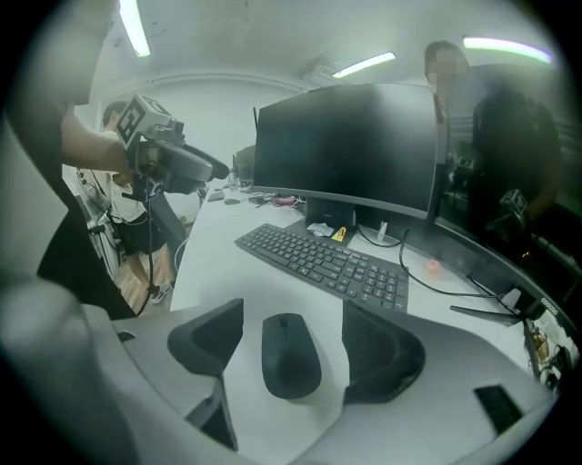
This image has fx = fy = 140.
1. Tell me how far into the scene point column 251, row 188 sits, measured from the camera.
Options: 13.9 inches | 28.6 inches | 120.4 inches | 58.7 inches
58.7 inches
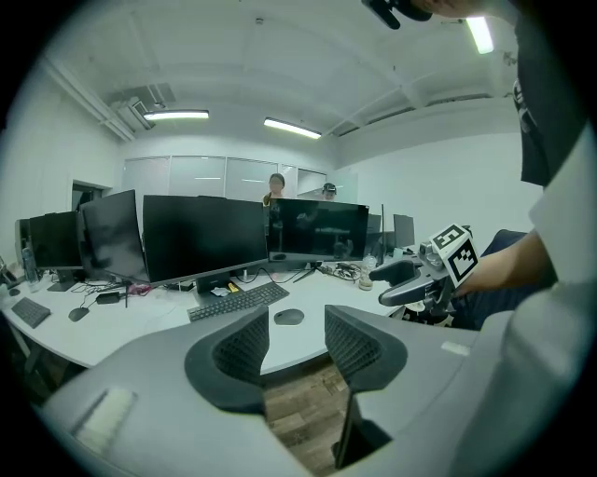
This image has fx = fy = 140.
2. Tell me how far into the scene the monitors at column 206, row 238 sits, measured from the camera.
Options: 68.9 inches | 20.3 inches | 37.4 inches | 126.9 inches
20.3 inches
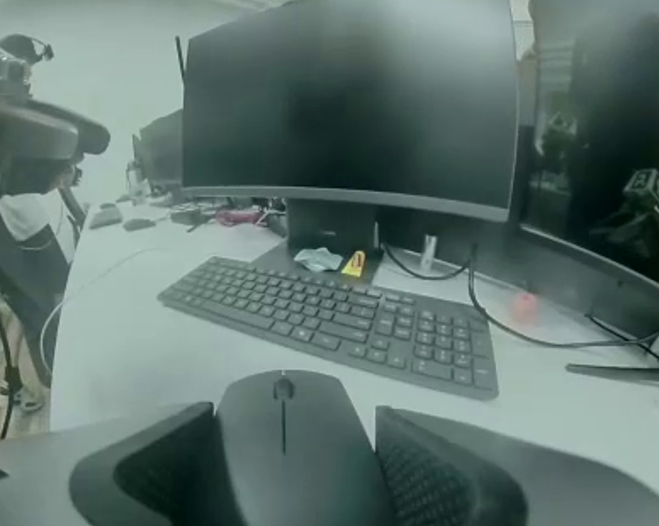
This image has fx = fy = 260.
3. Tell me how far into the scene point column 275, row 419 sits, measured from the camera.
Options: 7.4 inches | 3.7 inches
3.7 inches
